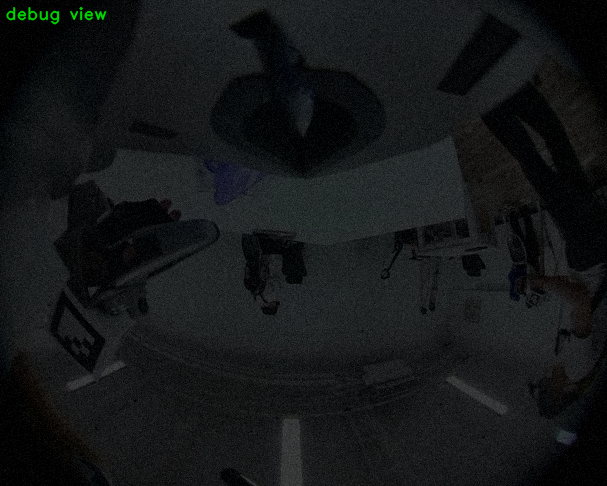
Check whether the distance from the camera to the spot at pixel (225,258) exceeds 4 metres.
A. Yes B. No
B
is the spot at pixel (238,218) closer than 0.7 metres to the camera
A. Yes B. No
A
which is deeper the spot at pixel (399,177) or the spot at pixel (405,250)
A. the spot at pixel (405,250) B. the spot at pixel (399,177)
A
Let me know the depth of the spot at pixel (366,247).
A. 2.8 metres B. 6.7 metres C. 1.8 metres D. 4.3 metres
A
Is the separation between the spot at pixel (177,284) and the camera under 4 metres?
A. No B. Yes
B
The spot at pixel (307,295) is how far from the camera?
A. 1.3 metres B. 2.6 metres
B
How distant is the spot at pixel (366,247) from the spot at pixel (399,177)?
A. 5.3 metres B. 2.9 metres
B
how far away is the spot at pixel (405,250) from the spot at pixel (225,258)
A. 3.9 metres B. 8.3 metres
A
